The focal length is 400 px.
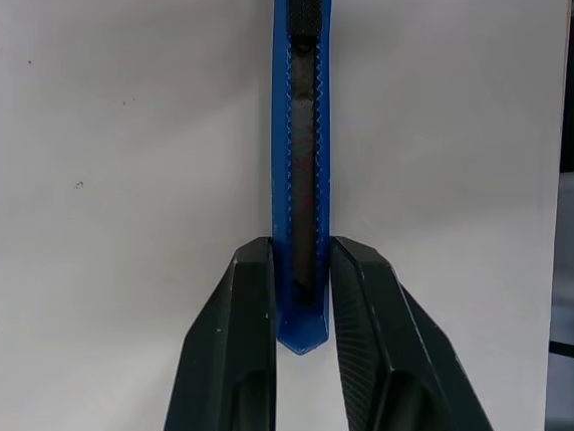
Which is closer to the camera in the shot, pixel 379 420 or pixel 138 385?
pixel 379 420

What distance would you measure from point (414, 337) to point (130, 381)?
0.080 metres

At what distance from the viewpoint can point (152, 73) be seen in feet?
0.358

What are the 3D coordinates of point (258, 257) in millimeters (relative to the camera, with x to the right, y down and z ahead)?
(-6, 8, 78)

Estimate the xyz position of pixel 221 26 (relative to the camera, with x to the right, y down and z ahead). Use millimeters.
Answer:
(-18, -53, 110)

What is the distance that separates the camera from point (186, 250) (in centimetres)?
10.7

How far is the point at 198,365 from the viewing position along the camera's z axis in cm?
6.1

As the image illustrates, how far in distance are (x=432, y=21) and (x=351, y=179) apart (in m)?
0.052

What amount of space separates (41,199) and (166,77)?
0.048 meters

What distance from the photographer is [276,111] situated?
9.6 cm

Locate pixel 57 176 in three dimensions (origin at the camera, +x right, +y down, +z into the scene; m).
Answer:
(-0.064, -0.011, 0.107)

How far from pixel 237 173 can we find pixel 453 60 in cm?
7.1

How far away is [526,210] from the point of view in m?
0.118

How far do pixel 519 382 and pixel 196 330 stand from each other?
0.103m

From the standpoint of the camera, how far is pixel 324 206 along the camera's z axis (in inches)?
3.73

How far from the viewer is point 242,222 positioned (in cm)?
10.9

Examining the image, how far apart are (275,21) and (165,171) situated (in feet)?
0.157

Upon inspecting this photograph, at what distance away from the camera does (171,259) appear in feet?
0.351

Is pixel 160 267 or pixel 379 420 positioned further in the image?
pixel 160 267

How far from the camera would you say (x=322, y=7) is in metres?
0.093

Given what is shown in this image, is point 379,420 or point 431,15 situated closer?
point 379,420
